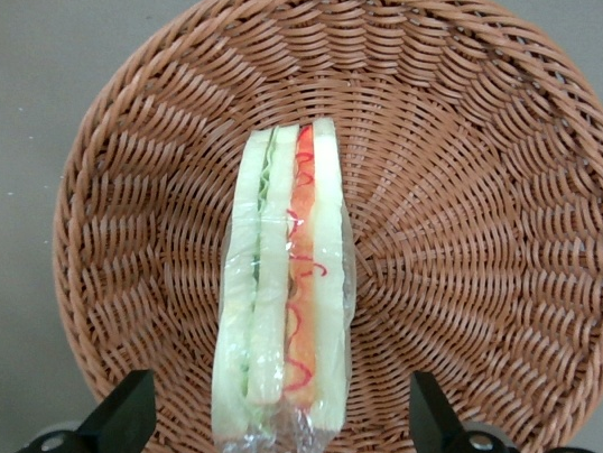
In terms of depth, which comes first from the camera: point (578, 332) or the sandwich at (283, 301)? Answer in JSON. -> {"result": "sandwich at (283, 301)"}
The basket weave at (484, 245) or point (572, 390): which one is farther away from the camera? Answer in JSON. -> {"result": "basket weave at (484, 245)"}
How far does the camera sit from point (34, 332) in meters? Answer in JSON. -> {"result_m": 0.296}
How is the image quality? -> The photo is evenly lit and fairly clear, though slightly soft and grainy.
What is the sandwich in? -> A brown woven basket
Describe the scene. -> A sandwich in clear plastic wrap lies in a round, brown woven basket on a grey surface. The sandwich has white bread, a green layer and an orange-red filling with red squiggles. Two black gripper fingers show at the bottom edge of the photo.
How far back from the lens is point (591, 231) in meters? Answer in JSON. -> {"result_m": 0.209}
